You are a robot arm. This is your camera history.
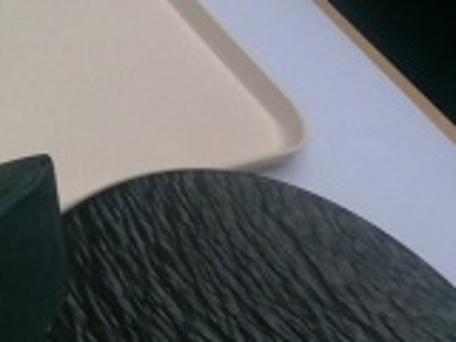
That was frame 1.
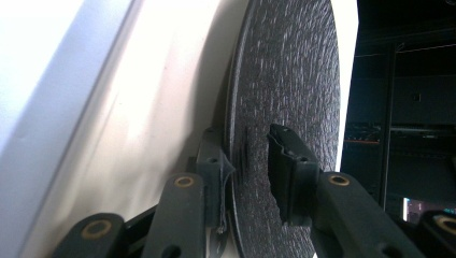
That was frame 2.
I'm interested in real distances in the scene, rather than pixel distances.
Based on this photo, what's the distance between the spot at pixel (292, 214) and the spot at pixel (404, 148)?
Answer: approximately 213.3 cm
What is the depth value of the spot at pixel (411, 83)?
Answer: approximately 132.9 cm
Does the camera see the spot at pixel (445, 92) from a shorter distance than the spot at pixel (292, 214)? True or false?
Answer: false
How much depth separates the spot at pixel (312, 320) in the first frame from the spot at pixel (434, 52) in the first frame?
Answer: approximately 156.6 cm
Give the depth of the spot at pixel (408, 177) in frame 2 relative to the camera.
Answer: approximately 154.5 cm
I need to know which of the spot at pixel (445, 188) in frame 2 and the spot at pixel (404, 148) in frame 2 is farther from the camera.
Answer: the spot at pixel (404, 148) in frame 2
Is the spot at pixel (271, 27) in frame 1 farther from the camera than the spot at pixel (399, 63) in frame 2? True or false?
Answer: false
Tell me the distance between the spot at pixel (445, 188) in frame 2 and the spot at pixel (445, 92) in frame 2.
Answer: approximately 58.5 cm
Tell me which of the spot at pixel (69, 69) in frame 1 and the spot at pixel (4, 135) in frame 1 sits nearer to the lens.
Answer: the spot at pixel (4, 135) in frame 1
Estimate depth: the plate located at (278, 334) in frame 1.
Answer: approximately 20.0 cm
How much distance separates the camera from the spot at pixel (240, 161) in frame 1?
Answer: approximately 27.2 cm
